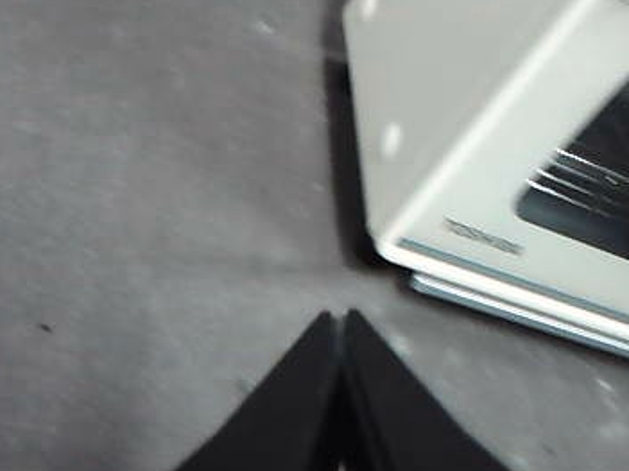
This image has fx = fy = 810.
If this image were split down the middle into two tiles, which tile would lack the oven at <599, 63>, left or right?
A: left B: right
A
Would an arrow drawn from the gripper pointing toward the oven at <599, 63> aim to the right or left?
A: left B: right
B
